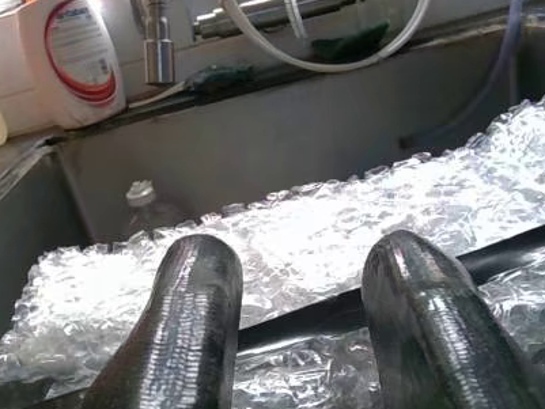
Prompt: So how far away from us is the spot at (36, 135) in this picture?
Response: 60.7 cm

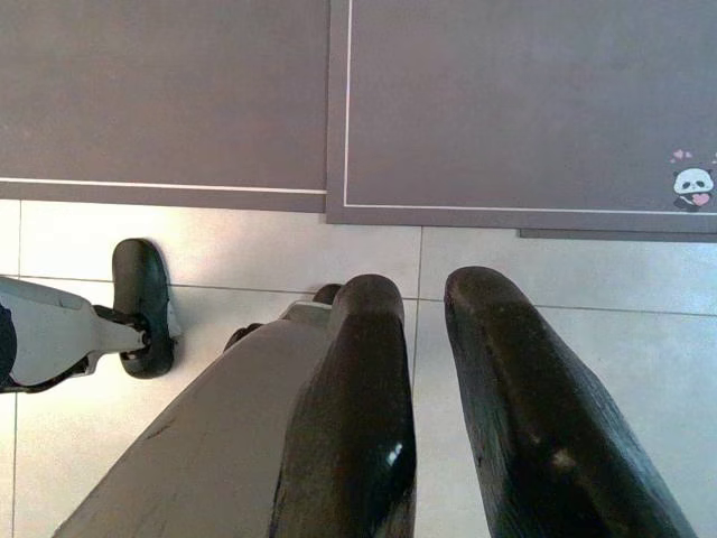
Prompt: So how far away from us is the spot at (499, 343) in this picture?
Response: 6.8 cm

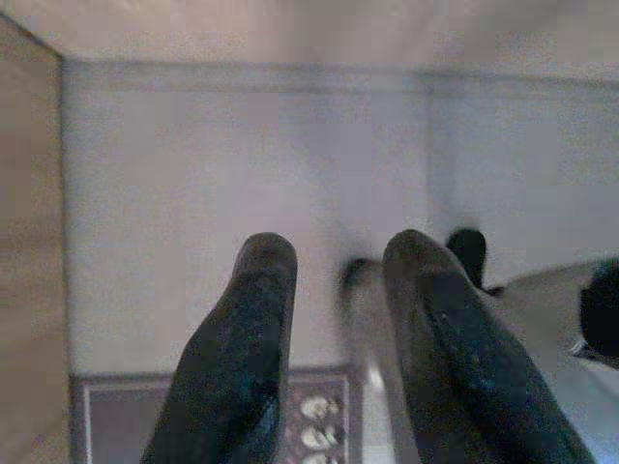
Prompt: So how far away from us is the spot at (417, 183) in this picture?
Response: 62.8 cm

